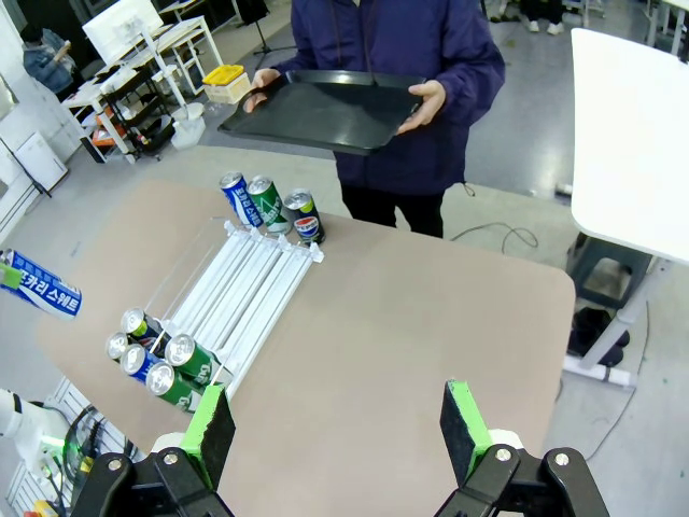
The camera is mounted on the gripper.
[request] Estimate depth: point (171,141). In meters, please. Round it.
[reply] 2.85 m
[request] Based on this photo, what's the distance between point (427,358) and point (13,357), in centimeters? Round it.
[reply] 284 cm
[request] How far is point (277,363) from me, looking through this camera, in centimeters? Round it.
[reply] 64 cm
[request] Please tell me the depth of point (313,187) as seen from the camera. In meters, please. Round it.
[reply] 2.17 m
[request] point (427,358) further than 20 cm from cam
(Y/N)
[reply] Y
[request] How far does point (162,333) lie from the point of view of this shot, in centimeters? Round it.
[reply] 65 cm
